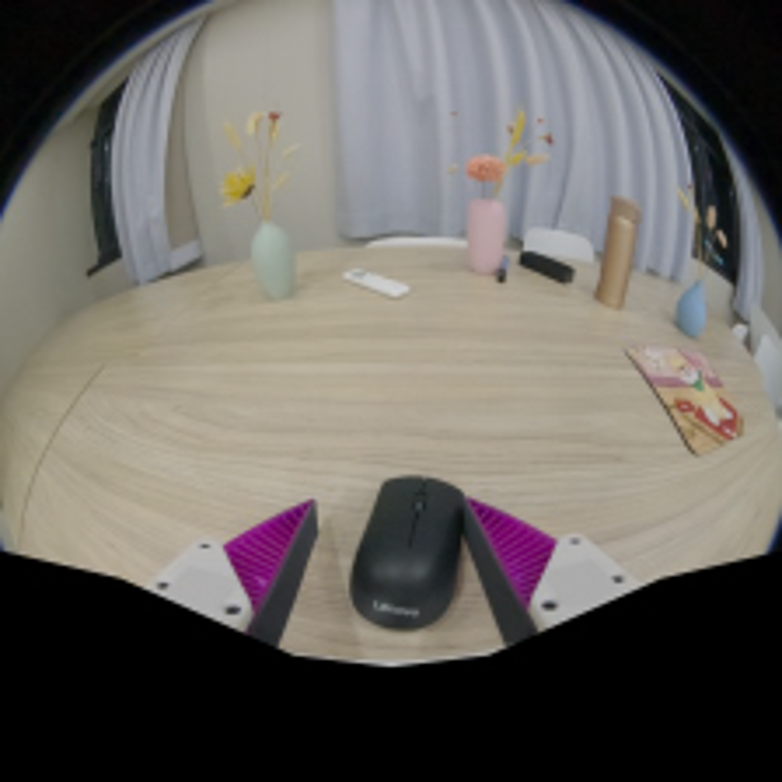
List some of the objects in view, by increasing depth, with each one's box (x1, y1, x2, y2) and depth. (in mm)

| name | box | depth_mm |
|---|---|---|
| black computer mouse | [349, 478, 464, 628] | 146 |
| yellow artificial flower | [220, 168, 255, 206] | 340 |
| brown bottle | [593, 196, 642, 311] | 368 |
| green vase | [251, 223, 297, 300] | 427 |
| pink vase | [468, 199, 506, 272] | 461 |
| white remote control | [342, 269, 408, 297] | 474 |
| black case | [520, 251, 576, 283] | 540 |
| white chair | [524, 227, 593, 262] | 954 |

